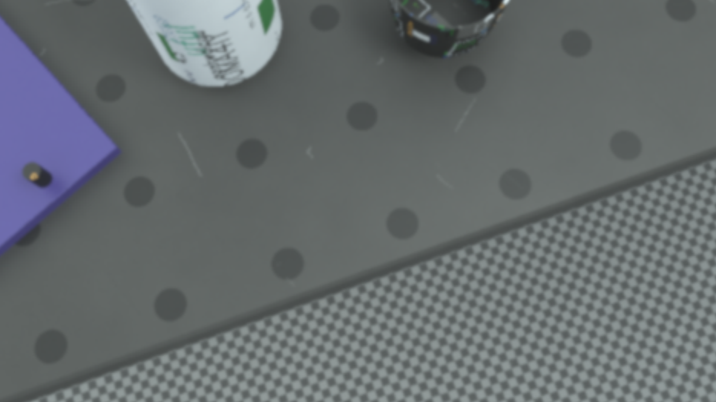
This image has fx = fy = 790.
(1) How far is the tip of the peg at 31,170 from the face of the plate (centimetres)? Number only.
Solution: 1.5
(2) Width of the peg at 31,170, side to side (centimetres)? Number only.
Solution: 0.9
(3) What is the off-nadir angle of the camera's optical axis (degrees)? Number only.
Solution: 14
